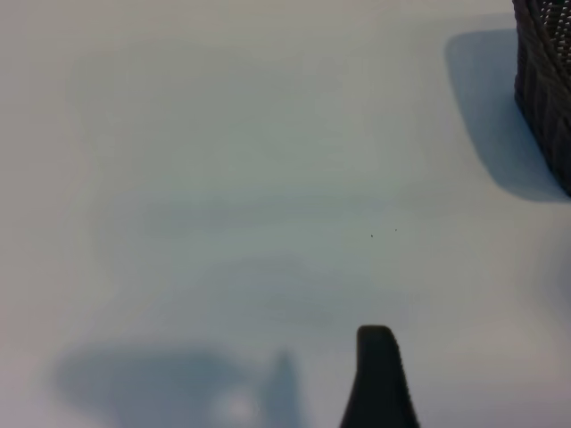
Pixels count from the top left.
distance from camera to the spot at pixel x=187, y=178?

~13.6 inches

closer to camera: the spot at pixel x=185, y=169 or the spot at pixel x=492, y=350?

the spot at pixel x=492, y=350

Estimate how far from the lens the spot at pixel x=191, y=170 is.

~13.7 inches

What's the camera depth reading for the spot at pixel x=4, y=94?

~15.0 inches

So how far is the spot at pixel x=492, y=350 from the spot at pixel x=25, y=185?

~13.3 inches

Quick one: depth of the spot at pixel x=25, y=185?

~13.3 inches

